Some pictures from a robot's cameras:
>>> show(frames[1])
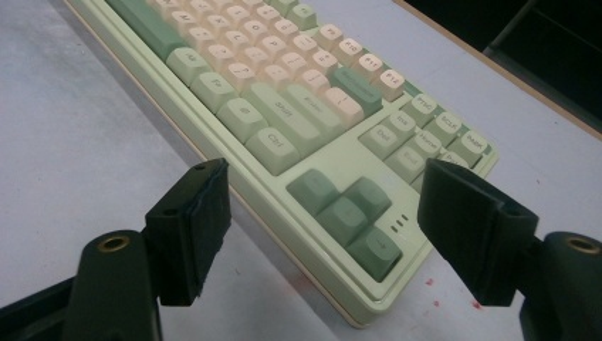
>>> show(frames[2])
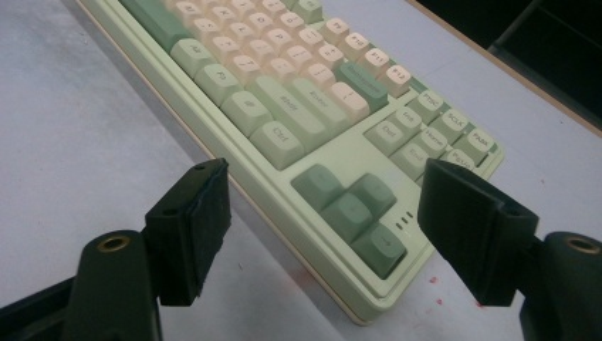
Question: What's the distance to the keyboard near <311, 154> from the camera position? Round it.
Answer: Somewhere near 0.15 meters.

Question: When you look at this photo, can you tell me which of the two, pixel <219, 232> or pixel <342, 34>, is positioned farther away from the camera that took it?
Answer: Pixel <342, 34>, by depth.

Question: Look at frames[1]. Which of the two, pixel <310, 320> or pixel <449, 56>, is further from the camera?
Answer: Pixel <449, 56>.

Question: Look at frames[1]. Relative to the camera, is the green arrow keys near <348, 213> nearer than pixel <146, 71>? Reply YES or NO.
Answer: YES

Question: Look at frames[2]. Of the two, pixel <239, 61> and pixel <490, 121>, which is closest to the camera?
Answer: Pixel <239, 61>.

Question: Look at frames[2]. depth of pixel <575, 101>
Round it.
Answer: That's 1.30 meters.

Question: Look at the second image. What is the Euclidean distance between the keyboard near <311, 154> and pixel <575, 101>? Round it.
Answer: Approximately 1.65 meters.

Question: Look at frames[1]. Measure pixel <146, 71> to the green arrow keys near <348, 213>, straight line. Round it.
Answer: ~0.13 meters

